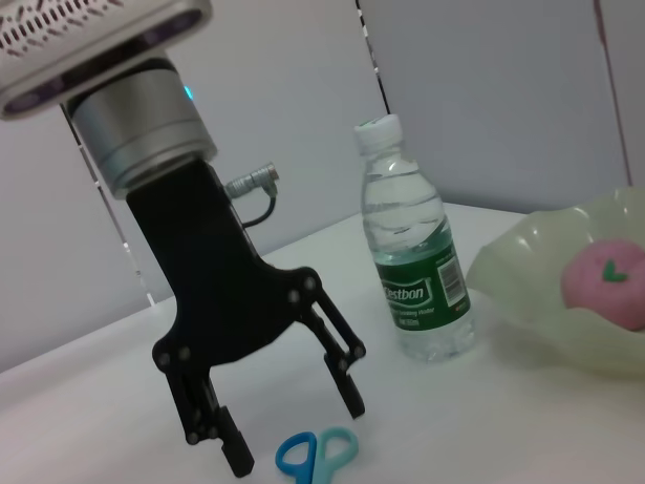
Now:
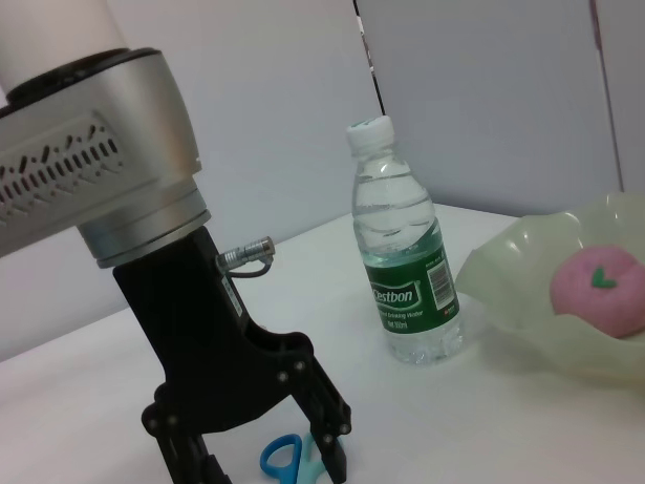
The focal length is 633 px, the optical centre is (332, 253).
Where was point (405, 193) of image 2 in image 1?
[414, 191]
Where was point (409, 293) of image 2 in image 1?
[420, 290]
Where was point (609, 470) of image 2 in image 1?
[625, 462]
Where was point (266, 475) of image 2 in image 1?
[282, 472]
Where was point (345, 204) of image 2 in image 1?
[353, 204]
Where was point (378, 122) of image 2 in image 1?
[385, 120]
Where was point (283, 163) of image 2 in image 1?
[290, 165]
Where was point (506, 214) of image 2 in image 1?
[513, 211]
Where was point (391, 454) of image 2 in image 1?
[406, 450]
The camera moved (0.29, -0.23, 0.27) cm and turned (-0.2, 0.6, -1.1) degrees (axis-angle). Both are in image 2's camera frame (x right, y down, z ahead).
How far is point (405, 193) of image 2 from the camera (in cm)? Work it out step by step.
Match in image 1: (414, 191)
Lens distortion: small
Without the rotation = (414, 191) rotated by (0.2, -0.6, 1.1) degrees = (408, 190)
Parallax in x = 408 - 405 = 3 px, too small to triangulate
Estimated depth ≈ 42.9 cm
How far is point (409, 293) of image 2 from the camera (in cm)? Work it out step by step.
Match in image 1: (420, 290)
Lens distortion: small
Without the rotation = (420, 290) rotated by (0.2, -0.6, 1.1) degrees = (413, 289)
Parallax in x = 413 - 409 = 4 px, too small to triangulate
Estimated depth ≈ 44.1 cm
